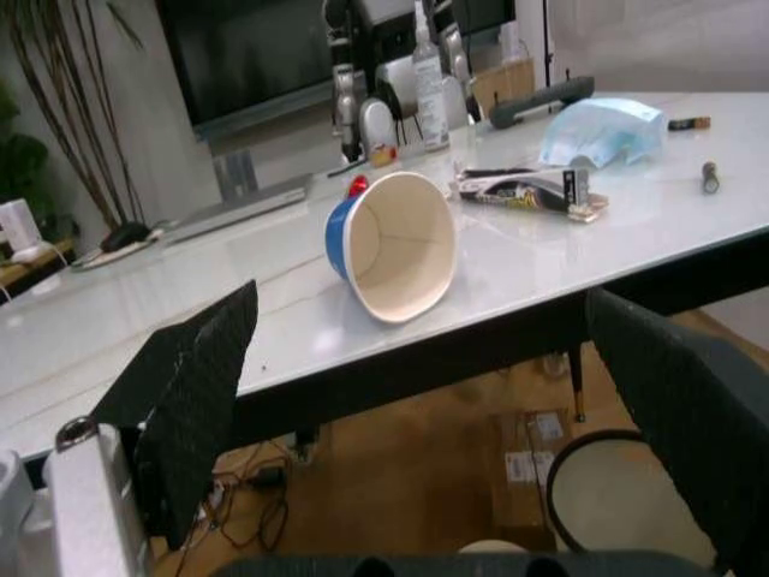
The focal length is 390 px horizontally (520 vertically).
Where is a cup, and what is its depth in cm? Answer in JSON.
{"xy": [391, 237], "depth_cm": 37.0}
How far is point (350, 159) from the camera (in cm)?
115.6
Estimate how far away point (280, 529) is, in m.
1.252
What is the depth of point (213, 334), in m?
0.092
